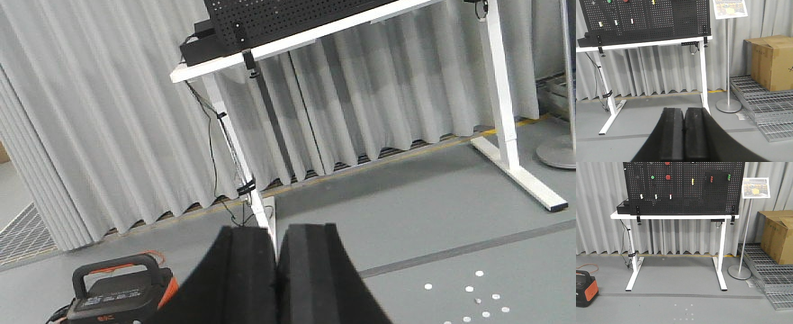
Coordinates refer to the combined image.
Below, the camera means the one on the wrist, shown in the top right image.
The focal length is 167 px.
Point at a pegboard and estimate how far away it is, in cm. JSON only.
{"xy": [643, 16], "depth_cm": 133.1}
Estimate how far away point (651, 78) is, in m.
2.237
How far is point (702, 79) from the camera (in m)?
1.753
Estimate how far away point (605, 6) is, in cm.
130.3
